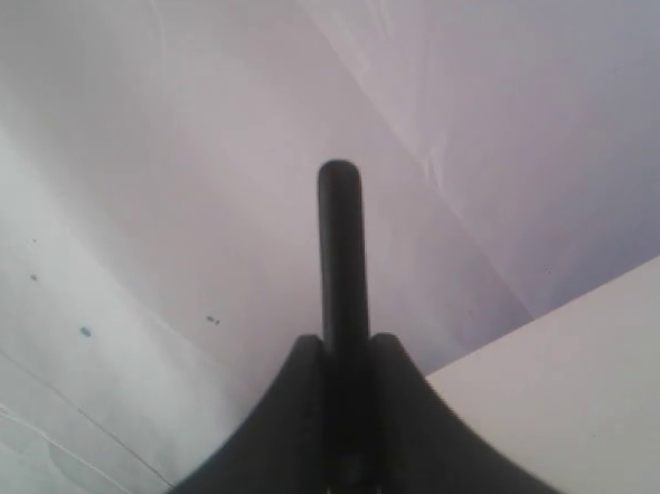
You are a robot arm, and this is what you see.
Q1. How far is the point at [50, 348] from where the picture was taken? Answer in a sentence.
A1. It's roughly 51.6 cm from the lens.

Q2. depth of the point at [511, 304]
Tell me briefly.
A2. Roughly 48.5 cm from the viewpoint.

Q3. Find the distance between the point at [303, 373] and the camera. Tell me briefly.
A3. Approximately 9.9 cm.

